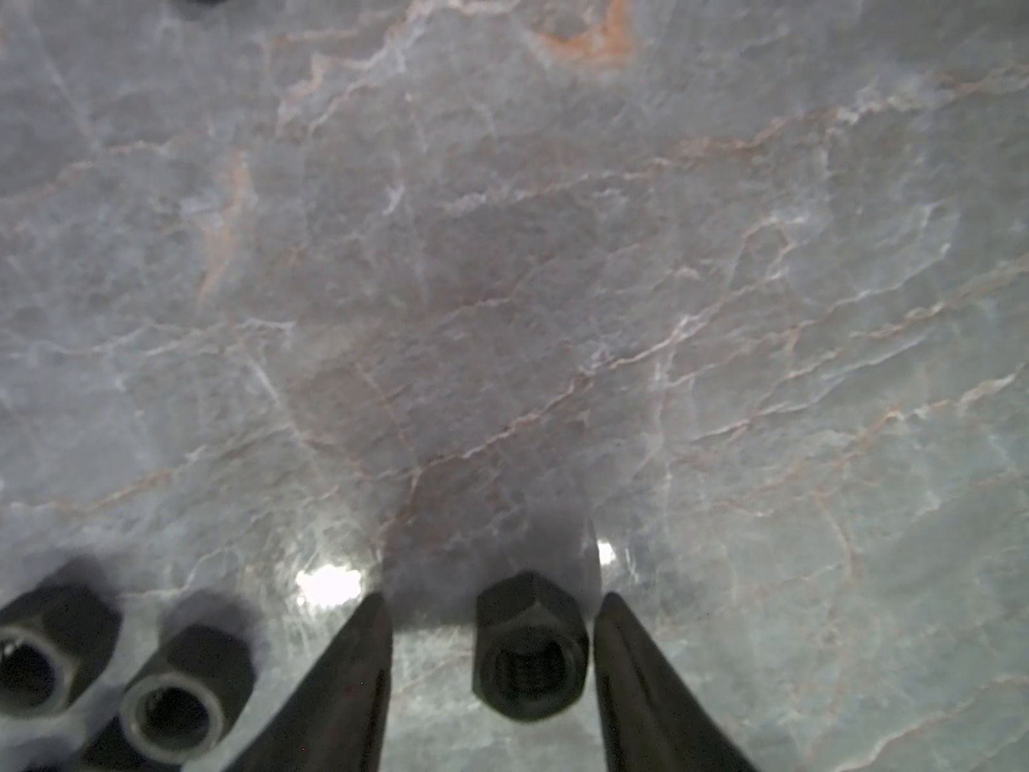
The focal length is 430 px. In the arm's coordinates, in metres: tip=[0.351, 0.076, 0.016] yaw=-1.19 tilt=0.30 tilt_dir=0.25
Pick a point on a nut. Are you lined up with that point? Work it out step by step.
Nut: pixel (530, 644)
Spot straight below the gripper: (488, 625)
Gap right in the picture ≈ 0.009 m
Gap up in the picture ≈ -0.002 m
Picture right, in the arm's axes = (cos(yaw), sin(yaw)) = (cos(-1.19), sin(-1.19)) = (0.372, -0.928)
Picture up, in the arm's axes = (-sin(yaw), cos(yaw)) = (0.928, 0.372)
Move = gap right × picture right + gap up × picture up = 0.009 × (0.372, -0.928) + (-0.002) × (0.928, 0.372) = (0.001, -0.009) m
Target = tip + move = (0.351, 0.076) + (0.001, -0.009) = (0.352, 0.067) m
Length of the move = √(0.001² + (-0.009)²) = 0.009 m
Lined up (within 0.02 m)? 0.009 < 0.02, so yes
